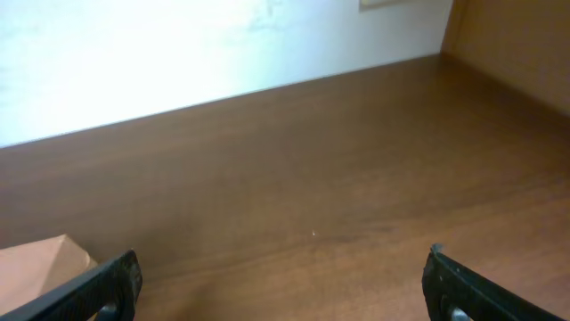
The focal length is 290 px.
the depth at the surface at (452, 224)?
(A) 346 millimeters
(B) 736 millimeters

A

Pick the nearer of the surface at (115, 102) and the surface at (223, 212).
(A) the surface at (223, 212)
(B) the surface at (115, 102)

A

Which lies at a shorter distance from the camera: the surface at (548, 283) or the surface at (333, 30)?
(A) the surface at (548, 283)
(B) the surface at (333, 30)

A

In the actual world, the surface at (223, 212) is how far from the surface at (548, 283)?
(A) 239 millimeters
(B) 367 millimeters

B

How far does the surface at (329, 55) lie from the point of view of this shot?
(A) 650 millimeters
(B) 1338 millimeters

A

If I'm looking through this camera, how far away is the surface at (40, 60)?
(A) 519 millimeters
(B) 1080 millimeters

A

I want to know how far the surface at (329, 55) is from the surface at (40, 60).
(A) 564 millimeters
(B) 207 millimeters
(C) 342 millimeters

A

